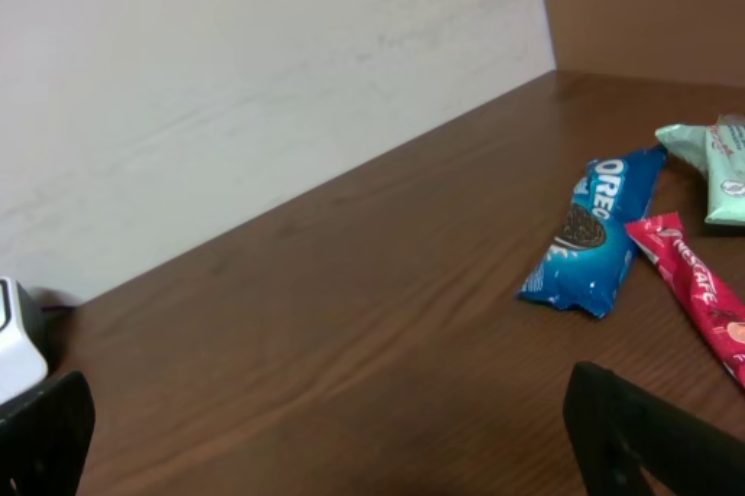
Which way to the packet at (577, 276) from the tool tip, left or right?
The packet at (577, 276)? right.
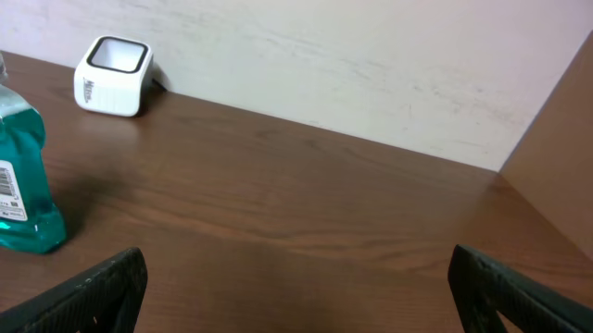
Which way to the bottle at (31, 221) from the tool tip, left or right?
The bottle? left.
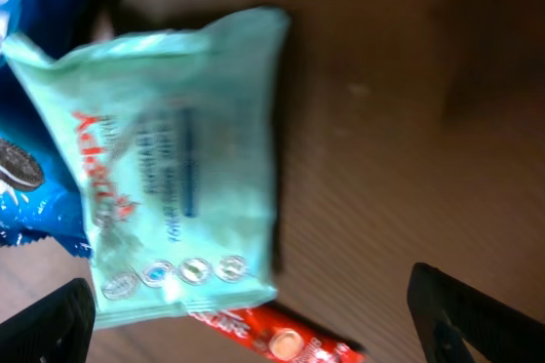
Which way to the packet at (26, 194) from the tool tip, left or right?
The packet at (26, 194)? left.
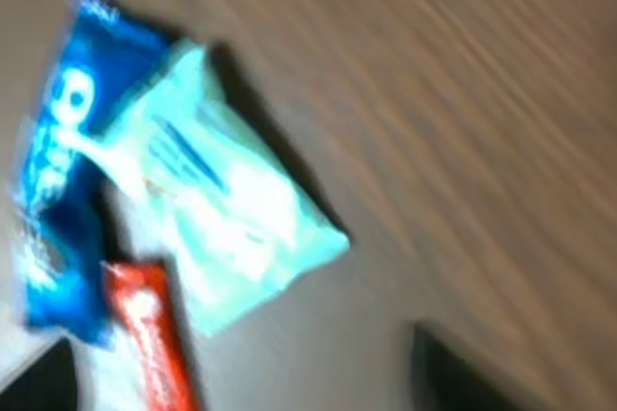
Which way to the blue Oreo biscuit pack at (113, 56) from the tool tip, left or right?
The blue Oreo biscuit pack? left.
